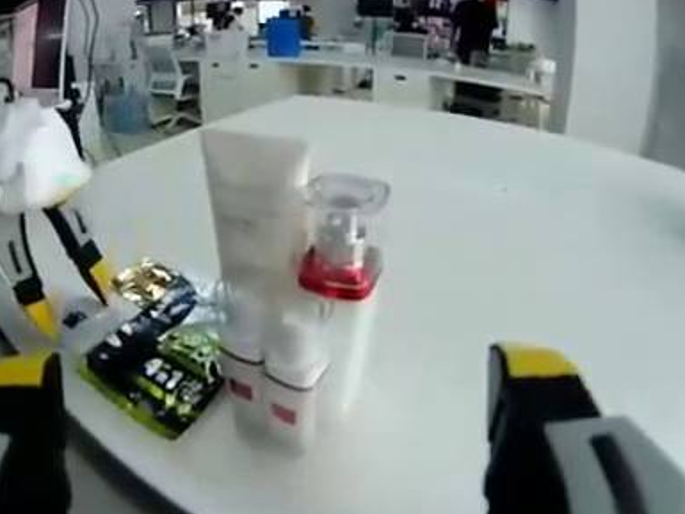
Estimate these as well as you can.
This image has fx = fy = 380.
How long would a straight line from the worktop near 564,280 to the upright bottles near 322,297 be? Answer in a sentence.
The segment joining the worktop near 564,280 and the upright bottles near 322,297 has a length of 34.4 centimeters.
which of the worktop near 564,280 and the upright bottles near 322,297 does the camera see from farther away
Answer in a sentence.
Measured from the camera, the farther of the worktop near 564,280 and the upright bottles near 322,297 is the worktop.
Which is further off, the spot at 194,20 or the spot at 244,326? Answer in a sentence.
Checking the spot at 194,20 against the spot at 244,326, the farther from the camera turns out to be the spot at 194,20.
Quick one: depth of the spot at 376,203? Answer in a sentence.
The camera sees the spot at 376,203 at a depth of 16.6 centimeters.
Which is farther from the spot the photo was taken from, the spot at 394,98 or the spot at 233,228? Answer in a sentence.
From the camera's viewpoint, the farther of the spot at 394,98 and the spot at 233,228 is the spot at 394,98.
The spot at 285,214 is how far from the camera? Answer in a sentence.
The estimated depth of the spot at 285,214 from the camera is 17.4 centimeters.
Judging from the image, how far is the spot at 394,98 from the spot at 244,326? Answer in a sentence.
As the crow flies, the spot at 394,98 to the spot at 244,326 is 239.5 centimeters.
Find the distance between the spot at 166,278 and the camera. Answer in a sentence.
The distance from the camera to the spot at 166,278 is 35.2 centimeters.
